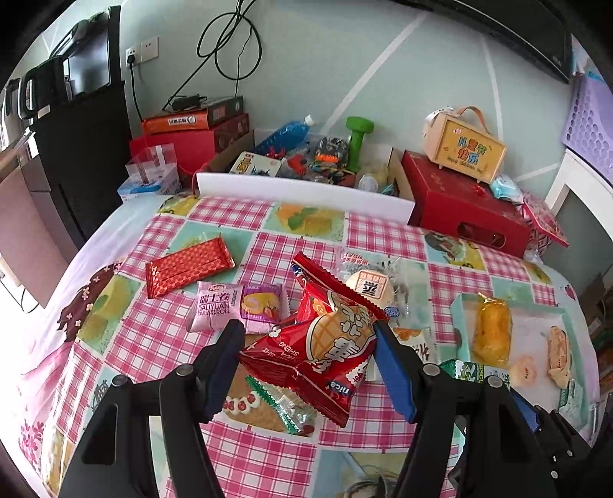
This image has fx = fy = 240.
Of the spot at pixel (457, 436) and the spot at pixel (112, 302), the one with the larger depth is the spot at pixel (112, 302).
The spot at pixel (439, 149) is at a depth of 18.1 inches.
In this photo, of the spot at pixel (368, 325) and the spot at pixel (471, 339), the more distant one is the spot at pixel (471, 339).
In this image, the depth of the spot at pixel (266, 420) is roughly 6.9 inches.
Along the camera's viewing axis, the spot at pixel (219, 221) is 13.3 inches out.
Straight-line distance, the spot at pixel (471, 339) to the spot at pixel (112, 302): 18.6 inches.
